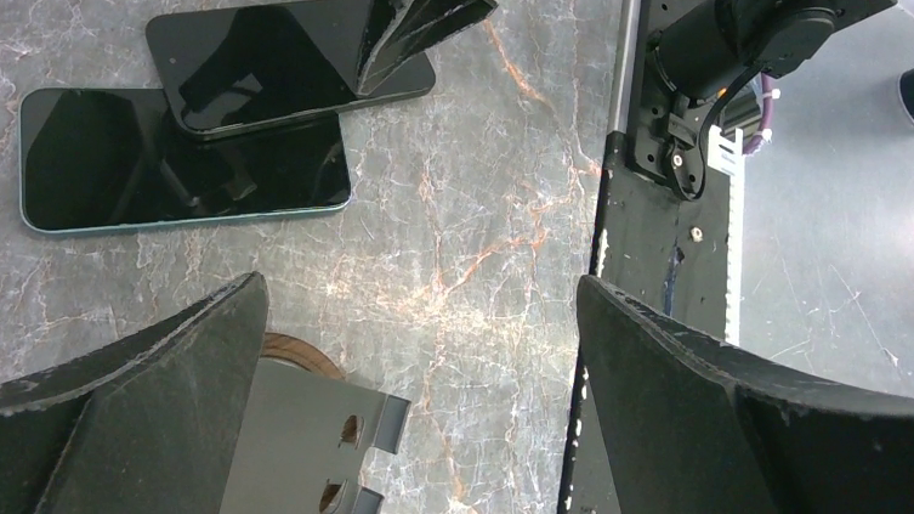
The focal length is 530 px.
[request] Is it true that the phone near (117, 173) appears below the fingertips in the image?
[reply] No
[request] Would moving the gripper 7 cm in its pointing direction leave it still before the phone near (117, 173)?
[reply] Yes
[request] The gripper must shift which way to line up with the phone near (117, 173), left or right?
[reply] Left
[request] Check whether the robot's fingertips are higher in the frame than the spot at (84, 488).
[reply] Yes
